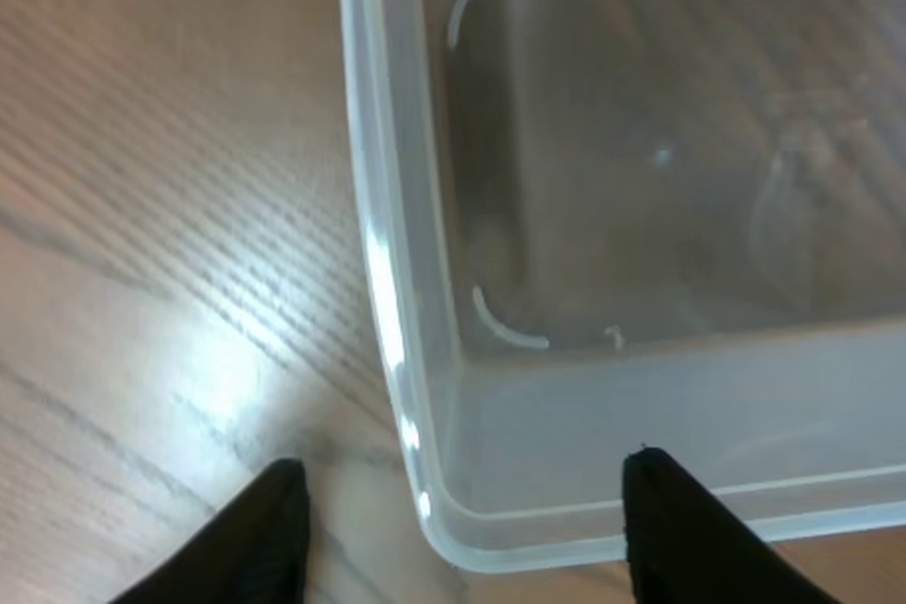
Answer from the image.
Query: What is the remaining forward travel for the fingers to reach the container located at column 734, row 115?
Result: 7 inches.
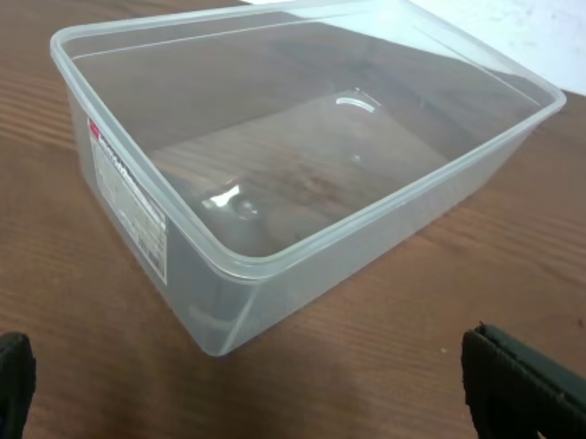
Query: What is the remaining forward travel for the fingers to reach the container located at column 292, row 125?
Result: 13 inches.
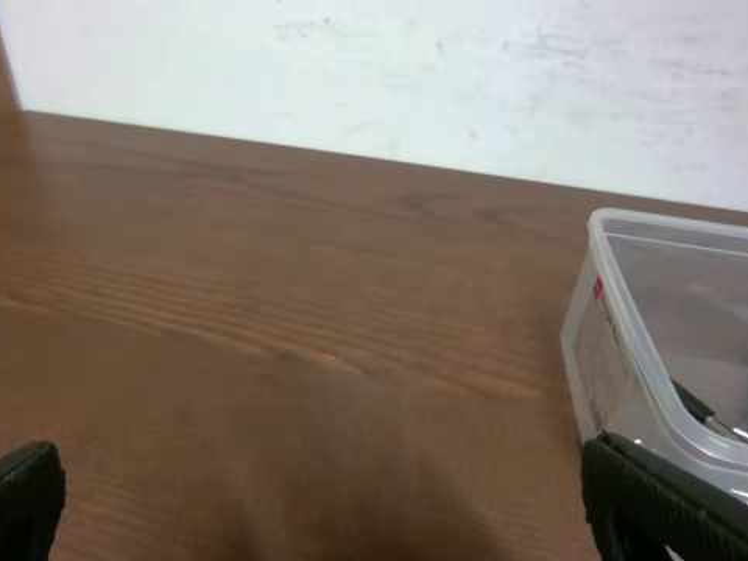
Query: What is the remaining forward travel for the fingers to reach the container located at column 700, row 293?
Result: 9 inches.
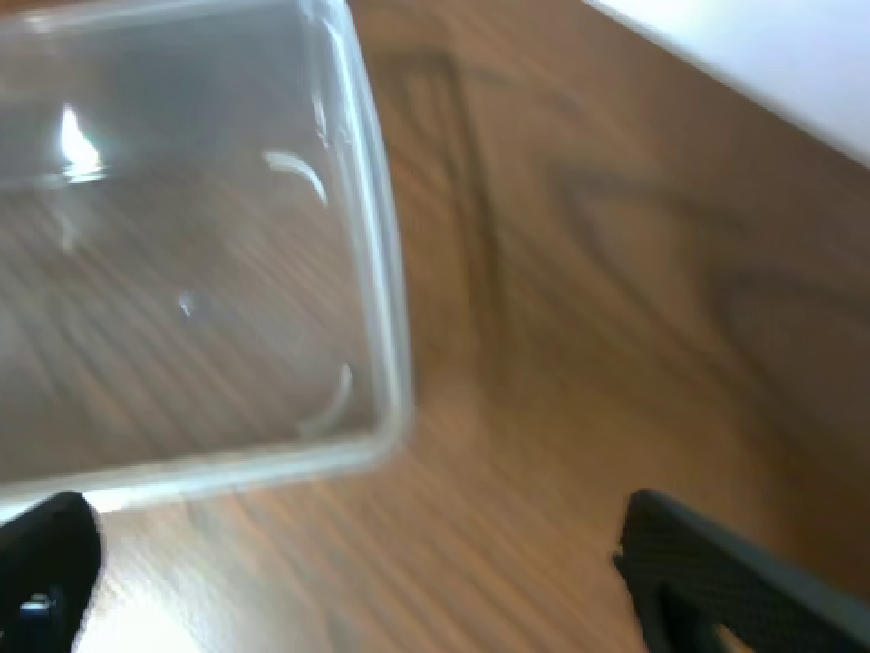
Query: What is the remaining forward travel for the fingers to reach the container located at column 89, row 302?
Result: 8 inches.
